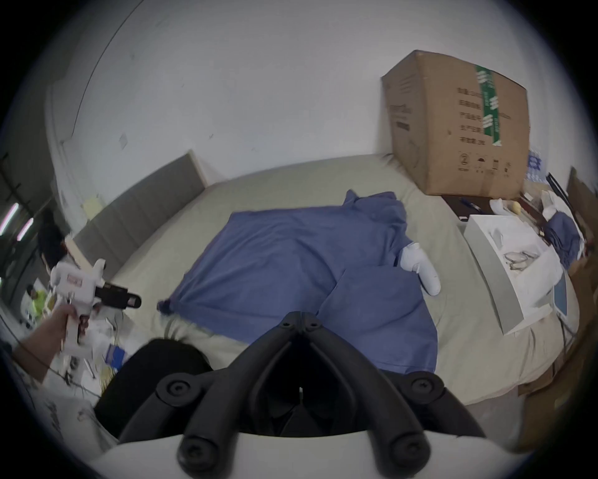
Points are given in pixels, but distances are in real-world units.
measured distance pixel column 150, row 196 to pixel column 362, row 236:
1.27 m
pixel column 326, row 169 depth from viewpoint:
0.89 m
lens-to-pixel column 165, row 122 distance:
1.05 m
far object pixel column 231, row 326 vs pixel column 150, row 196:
Pixel column 150, row 196
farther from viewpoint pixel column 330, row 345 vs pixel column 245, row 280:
Pixel column 245, row 280
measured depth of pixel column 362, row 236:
0.43 m
